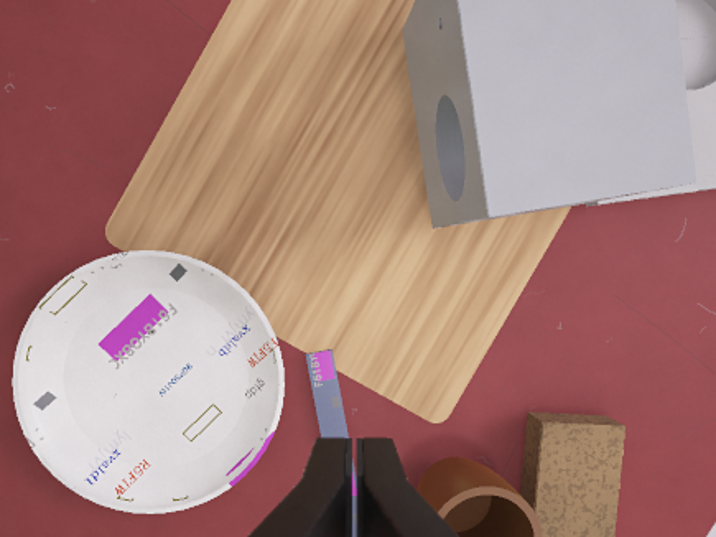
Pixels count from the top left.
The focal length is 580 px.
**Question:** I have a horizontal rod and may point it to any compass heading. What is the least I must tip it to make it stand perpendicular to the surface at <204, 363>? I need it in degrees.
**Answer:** 90

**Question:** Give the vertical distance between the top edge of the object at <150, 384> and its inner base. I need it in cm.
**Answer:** 1.2

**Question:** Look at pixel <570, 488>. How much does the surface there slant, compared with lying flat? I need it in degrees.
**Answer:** 0

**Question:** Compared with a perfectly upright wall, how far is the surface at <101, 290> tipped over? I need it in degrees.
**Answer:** 68

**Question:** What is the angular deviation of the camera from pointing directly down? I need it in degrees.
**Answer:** 5

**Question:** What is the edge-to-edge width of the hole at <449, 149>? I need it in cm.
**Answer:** 4.5

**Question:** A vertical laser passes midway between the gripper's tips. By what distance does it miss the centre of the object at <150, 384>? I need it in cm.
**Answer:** 9.1

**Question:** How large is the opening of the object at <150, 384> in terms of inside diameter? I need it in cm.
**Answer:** 12.8

